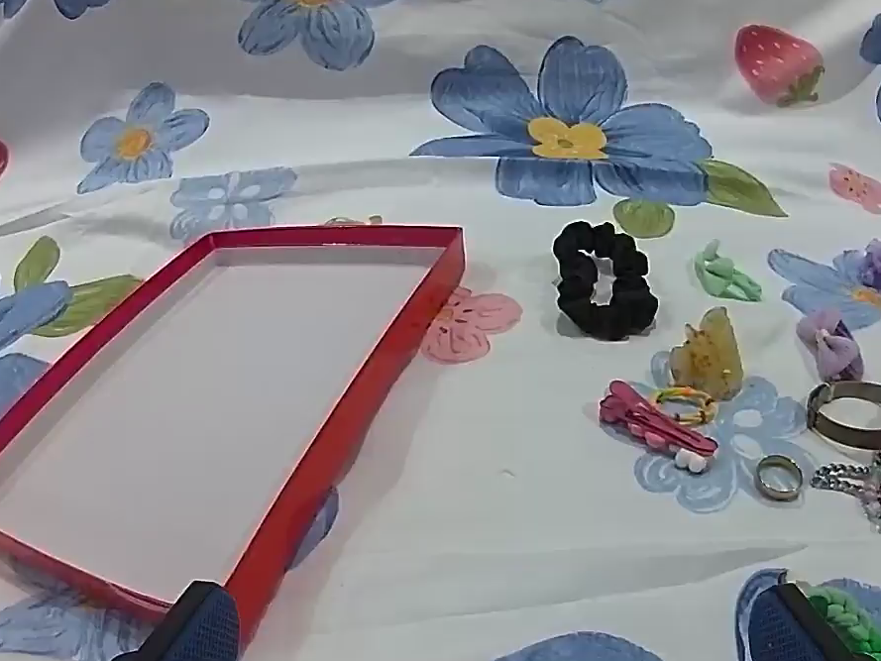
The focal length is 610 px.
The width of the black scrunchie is 0.052 m.
